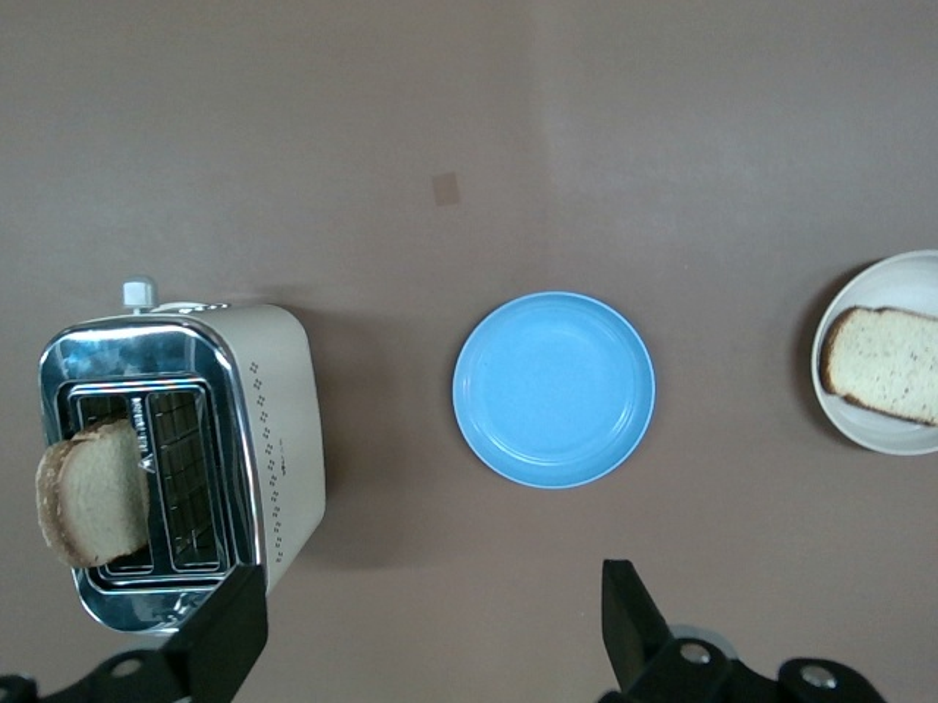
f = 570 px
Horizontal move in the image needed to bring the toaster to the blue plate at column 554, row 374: right.
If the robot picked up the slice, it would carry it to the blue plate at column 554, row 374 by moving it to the right in the frame.
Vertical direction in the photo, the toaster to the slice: down.
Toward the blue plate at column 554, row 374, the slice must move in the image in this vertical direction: up.
